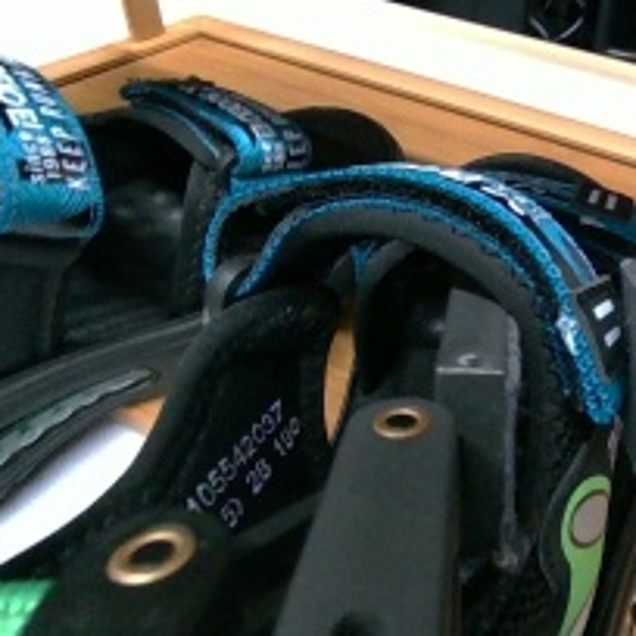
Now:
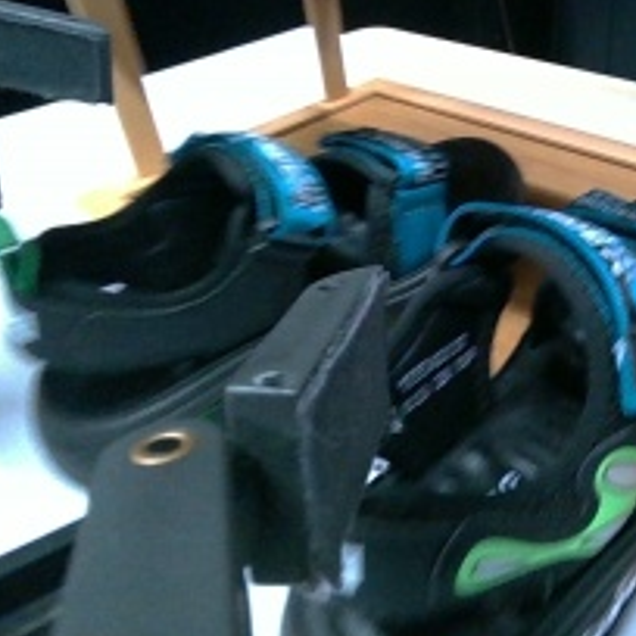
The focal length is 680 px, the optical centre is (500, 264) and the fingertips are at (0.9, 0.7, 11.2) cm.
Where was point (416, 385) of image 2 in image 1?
[219, 496]
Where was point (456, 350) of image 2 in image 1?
[270, 429]
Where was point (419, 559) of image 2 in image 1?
out of view
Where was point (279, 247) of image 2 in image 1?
[3, 245]
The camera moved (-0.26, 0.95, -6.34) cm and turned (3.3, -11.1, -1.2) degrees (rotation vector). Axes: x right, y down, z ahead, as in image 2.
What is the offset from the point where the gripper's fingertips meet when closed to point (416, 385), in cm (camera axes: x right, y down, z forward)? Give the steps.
Match in image 1: (219, 496)
Lens distortion: small
With the camera's turn undone = (219, 496) rotated by (-3.3, 11.1, 1.2) degrees = (355, 521)
Parallax in y = 521 - 385 = 136 px
Pixels from centre = 521 - 264 = 257 px
Depth = (focal length · move down - pixels from centre · move ahead) / parallax = (680 · 0.95 - 257 · (-6.34)) / 136 = (646 - (-1629.38)) / 136 = 2275.38 / 136 = 16.7 cm
Right of the camera = (x - centre x) · depth / focal length = (416 - 500) · 16.7 / 680 = -2.1 cm
Down from the camera = (y - centre y) · depth / focal length = (385 - 264) · 16.7 / 680 = 3.0 cm
From the fingertips = (right, down, depth) - fingertips = (-2.1, 3.0, 16.7) - (0.9, 0.7, 11.2) = (-3.0, 2.3, 5.5) cm
Would closing now pinch that exact spot? no
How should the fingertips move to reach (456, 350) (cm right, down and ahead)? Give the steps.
Match in image 1: (270, 429)
Lens distortion: small
With the camera's turn undone = (270, 429) rotated by (-3.3, 11.1, 1.2) degrees = (403, 459)
Parallax in y = 459 - 350 = 109 px
Pixels from centre = 459 - 264 = 195 px
Depth = (focal length · move down - pixels from centre · move ahead) / parallax = (680 · 0.95 - 195 · (-6.34)) / 109 = (646 - (-1236.3)) / 109 = 1882.3 / 109 = 17.3 cm
Right of the camera = (x - centre x) · depth / focal length = (456 - 500) · 17.3 / 680 = -1.1 cm
Down from the camera = (y - centre y) · depth / focal length = (350 - 264) · 17.3 / 680 = 2.2 cm
From the fingertips = (right, down, depth) - fingertips = (-1.1, 2.2, 17.3) - (0.9, 0.7, 11.2) = (-2.0, 1.5, 6.1) cm
Would closing now pinch that exact spot? no
